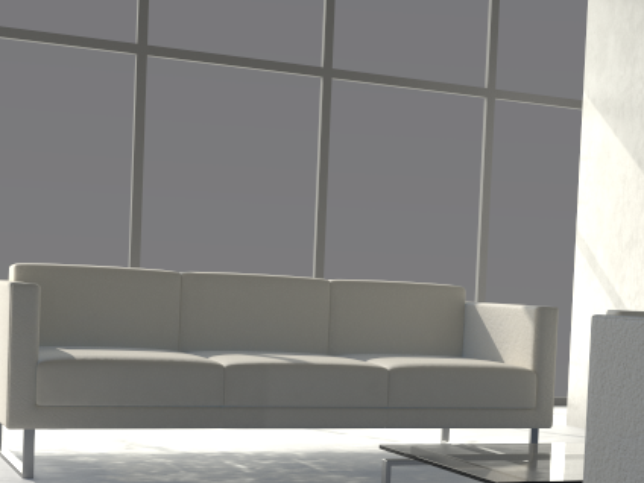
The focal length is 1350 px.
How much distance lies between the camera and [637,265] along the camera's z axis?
237 inches

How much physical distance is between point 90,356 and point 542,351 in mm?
1580

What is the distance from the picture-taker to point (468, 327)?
5.29 meters

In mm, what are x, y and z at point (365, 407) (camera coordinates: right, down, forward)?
(144, 561, 4545)

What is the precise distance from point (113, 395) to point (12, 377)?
11.7 inches

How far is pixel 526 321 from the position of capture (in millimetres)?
4838

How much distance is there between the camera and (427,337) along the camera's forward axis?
207 inches

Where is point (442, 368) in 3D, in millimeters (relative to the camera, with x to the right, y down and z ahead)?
(414, 436, 4625)

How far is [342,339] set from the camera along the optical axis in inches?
202

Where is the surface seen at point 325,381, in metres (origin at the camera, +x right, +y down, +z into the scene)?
(0.01, 0.46, 4.47)

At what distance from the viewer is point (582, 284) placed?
6461 millimetres

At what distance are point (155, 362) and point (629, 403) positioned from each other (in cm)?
219

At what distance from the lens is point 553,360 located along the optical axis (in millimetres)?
4781

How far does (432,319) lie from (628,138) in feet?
5.04

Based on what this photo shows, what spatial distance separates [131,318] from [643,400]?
2815mm

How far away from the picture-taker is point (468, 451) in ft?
11.9

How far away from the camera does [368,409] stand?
14.9 feet
